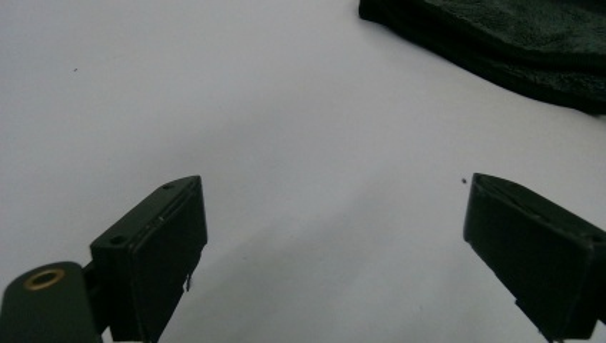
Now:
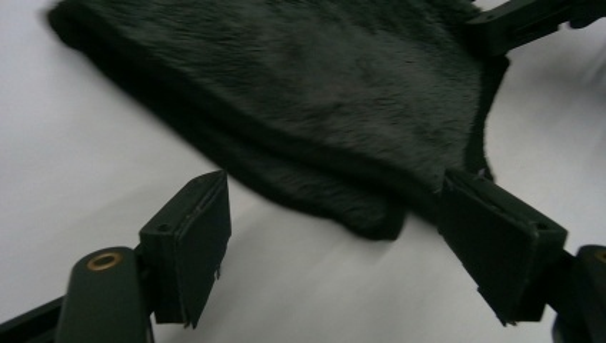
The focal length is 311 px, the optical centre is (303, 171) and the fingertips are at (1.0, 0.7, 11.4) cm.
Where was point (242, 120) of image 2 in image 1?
[503, 46]
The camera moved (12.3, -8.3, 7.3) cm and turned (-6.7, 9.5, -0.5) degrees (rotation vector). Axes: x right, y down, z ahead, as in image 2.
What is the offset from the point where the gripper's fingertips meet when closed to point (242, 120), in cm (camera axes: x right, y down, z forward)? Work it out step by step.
In image 1: (503, 46)
Lens distortion: small
Corrected for the turn = (503, 46) rotated by (6.7, -9.5, 0.5) degrees = (446, 16)
Parallax in x = 446 - 242 = 204 px
Pixels from centre = 446 - 303 = 143 px
Depth = (focal length · move right - pixels from centre · move ahead) / parallax = (311 · 12.3 - 143 · 7.3) / 204 = (3825.3 - 1043.9) / 204 = 2781.4 / 204 = 13.6 cm
Right of the camera = (x - centre x) · depth / focal length = (242 - 303) · 13.6 / 311 = -2.7 cm
Down from the camera = (y - centre y) · depth / focal length = (120 - 171) · 13.6 / 311 = -2.2 cm
From the fingertips = (right, down, depth) - fingertips = (-2.7, -2.2, 13.6) - (1.0, 0.7, 11.4) = (-3.7, -2.9, 2.2) cm
If I closed now, would that point be between the fingertips? no
